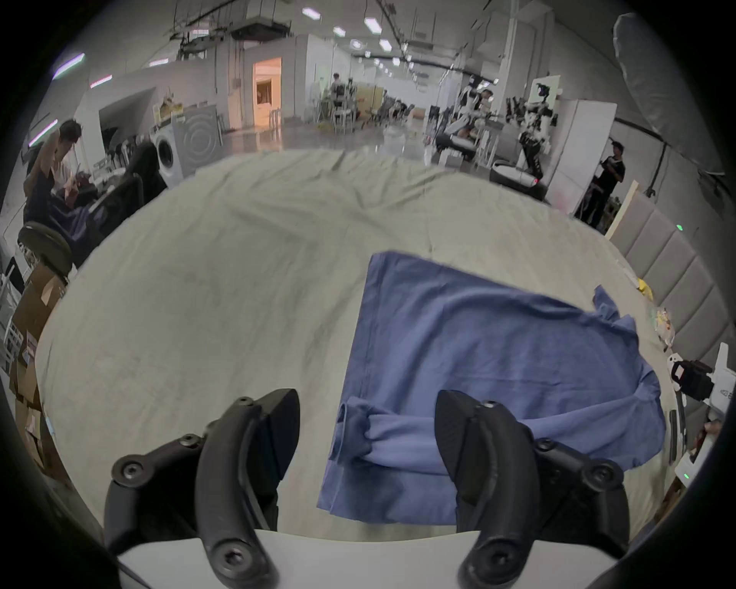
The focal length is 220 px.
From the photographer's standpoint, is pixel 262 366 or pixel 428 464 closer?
pixel 428 464

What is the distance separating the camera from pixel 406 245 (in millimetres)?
330

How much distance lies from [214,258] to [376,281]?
250 millimetres

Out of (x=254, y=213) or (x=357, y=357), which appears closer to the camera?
(x=357, y=357)

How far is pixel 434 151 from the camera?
3063 mm

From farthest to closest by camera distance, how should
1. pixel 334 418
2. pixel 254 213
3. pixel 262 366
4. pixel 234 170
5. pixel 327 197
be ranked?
pixel 234 170 > pixel 327 197 > pixel 254 213 > pixel 262 366 > pixel 334 418

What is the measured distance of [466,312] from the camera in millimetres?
253

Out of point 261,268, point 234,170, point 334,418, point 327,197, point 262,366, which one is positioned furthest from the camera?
point 234,170

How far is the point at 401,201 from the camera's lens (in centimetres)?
43.7

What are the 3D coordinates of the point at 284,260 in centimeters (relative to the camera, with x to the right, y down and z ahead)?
(-11.6, -4.8, 28.5)

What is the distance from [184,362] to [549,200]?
3.808m

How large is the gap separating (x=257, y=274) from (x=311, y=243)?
9.3cm

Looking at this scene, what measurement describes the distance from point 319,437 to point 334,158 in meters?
0.761

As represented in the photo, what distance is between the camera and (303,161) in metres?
0.605

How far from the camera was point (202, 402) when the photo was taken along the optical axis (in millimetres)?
154

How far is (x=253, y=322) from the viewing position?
219 mm

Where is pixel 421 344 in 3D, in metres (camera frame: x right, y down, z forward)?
(0.056, 0.051, 0.220)

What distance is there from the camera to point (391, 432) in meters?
0.155

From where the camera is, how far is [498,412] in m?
0.070

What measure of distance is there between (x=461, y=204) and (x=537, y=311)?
326mm

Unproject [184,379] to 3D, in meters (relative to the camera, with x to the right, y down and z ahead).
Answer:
(-0.191, 0.088, 0.164)

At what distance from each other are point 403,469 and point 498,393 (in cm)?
12.5

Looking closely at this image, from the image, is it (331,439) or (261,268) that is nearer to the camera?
(331,439)
